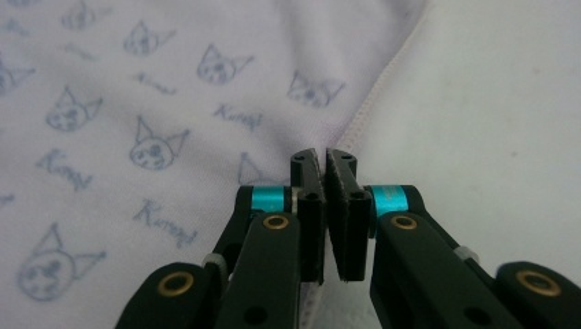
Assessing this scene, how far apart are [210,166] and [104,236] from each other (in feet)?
0.162

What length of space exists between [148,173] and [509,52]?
0.190 m

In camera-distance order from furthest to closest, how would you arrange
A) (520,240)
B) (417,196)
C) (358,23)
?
(358,23)
(520,240)
(417,196)

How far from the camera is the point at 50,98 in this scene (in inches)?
6.10

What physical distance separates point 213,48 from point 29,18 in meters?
0.128

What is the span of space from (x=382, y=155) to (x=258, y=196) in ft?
0.225

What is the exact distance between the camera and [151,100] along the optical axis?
0.150 meters

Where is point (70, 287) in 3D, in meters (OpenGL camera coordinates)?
(-0.081, -0.045, -0.109)

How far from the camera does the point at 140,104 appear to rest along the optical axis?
15.0 centimetres

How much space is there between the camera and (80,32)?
0.590 ft

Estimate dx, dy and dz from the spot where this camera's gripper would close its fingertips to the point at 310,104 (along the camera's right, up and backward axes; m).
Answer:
(0.001, 0.035, -0.032)

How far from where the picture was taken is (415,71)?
15.2cm

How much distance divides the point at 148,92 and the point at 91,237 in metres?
0.075

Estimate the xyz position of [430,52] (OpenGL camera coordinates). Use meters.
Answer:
(0.075, 0.059, -0.158)

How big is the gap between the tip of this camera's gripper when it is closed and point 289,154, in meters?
0.024

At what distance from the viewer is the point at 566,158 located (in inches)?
4.94

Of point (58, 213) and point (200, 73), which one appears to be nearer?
point (58, 213)

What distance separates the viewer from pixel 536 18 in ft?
0.549

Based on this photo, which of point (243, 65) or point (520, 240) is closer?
point (520, 240)

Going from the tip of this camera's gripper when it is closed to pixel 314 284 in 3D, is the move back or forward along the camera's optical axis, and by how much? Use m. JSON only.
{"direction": "back", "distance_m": 0.025}

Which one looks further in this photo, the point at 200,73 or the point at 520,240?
the point at 200,73

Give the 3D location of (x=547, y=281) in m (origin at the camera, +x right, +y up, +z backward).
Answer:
(0.046, -0.021, -0.053)

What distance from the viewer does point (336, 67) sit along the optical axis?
0.155 metres

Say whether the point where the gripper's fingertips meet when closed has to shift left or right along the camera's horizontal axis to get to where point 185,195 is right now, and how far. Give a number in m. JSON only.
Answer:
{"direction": "left", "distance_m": 0.053}

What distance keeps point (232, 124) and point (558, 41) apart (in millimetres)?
177

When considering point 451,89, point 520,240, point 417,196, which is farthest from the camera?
point 451,89

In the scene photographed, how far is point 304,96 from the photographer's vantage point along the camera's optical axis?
147 mm
